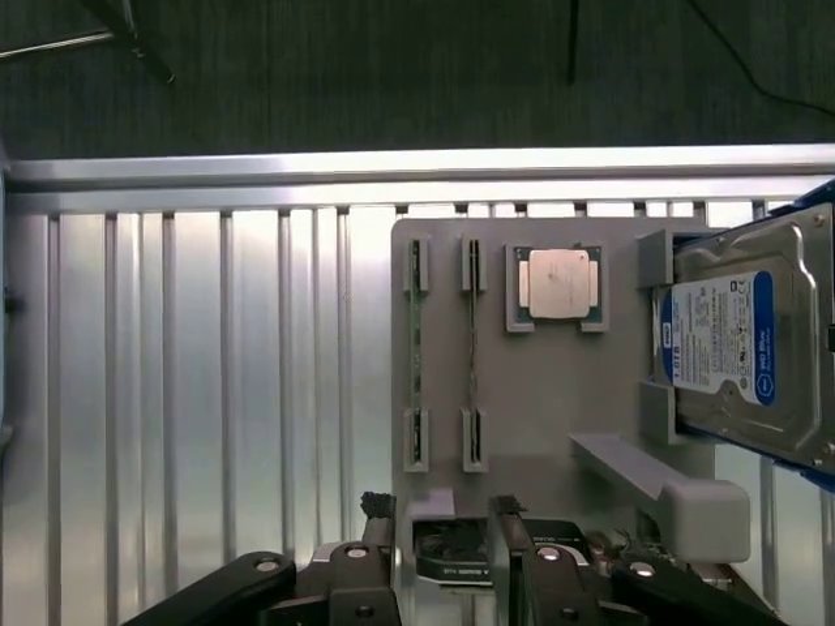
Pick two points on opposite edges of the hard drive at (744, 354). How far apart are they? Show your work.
Physical size ≈ 10.2 cm
Opposite edges: (744, 226), (744, 446)
Size in pixels = 446 - 226 = 220 px
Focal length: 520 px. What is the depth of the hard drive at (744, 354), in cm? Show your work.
Depth = focal length * physical size / size in pixels = 520 * 10.2 / 220 = 24.1 cm
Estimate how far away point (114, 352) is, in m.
0.344
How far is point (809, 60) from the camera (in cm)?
122.7
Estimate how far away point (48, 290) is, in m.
0.344
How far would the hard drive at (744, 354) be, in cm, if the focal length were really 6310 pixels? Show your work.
Depth = focal length * physical size / size in pixels = 6310 * 10.2 / 220 = 292.6 cm
